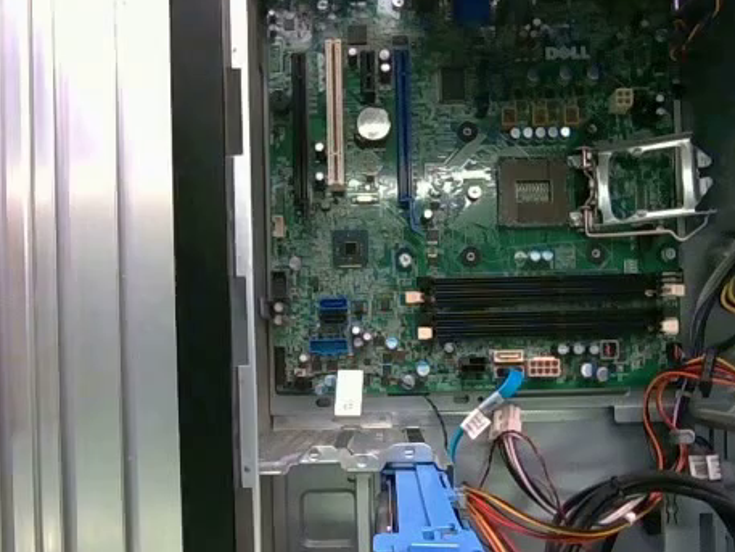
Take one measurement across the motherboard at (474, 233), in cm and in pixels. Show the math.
Actual size ≈ 22.7 cm
Edge pixels: (473, 5), (475, 389)
Size in the image = √((475 − 473)² + (389 − 5)²) = 384 px
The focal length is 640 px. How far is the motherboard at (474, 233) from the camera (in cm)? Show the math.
Distance from the camera = focal length × actual size ÷ size in the image = 640 × 22.7 ÷ 384 = 37.8 cm
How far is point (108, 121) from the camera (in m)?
0.400
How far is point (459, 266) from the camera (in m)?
0.378
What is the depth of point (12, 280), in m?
0.400
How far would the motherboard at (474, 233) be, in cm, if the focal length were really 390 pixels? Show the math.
Distance from the camera = focal length × actual size ÷ size in the image = 390 × 22.7 ÷ 384 = 23.1 cm
